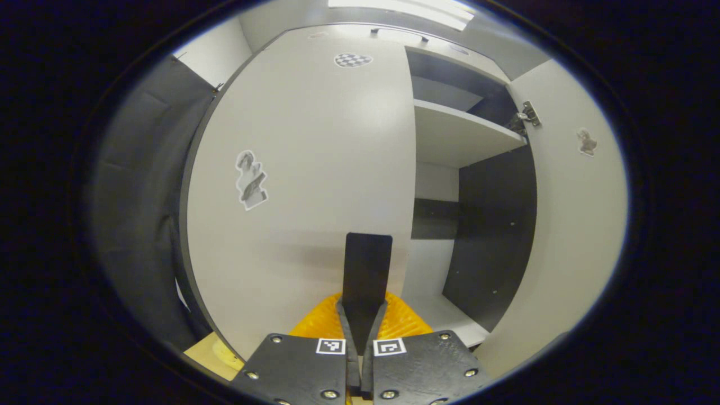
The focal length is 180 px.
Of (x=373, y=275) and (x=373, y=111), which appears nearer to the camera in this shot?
(x=373, y=275)

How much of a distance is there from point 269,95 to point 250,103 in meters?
0.029

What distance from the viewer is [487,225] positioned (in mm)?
346

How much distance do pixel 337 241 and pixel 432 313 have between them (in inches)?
17.32

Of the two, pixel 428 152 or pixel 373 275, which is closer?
pixel 373 275

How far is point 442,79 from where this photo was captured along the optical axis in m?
0.268

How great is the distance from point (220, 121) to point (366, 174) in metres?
0.221

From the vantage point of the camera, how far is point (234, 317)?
0.159 meters

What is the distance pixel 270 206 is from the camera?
16.8cm

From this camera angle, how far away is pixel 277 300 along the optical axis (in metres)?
0.165

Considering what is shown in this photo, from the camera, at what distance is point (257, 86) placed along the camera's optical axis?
0.171 m

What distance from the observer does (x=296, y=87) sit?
174 mm

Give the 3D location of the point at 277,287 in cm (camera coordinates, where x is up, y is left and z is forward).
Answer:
(-10.3, 8.9, 16.6)

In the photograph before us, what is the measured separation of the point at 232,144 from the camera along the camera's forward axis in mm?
167

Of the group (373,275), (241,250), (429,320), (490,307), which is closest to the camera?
(373,275)

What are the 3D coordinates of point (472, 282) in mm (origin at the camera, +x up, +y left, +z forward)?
(-229, -301, 362)

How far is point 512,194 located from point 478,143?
0.138 meters

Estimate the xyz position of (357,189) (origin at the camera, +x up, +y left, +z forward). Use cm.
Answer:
(1.7, 0.1, 17.4)

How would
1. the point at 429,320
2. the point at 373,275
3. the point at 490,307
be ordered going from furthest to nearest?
the point at 429,320 → the point at 490,307 → the point at 373,275

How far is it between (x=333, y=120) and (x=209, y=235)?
0.215 meters

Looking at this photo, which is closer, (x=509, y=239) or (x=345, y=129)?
(x=345, y=129)

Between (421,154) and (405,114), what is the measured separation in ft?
0.824

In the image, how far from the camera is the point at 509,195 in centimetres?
27.5
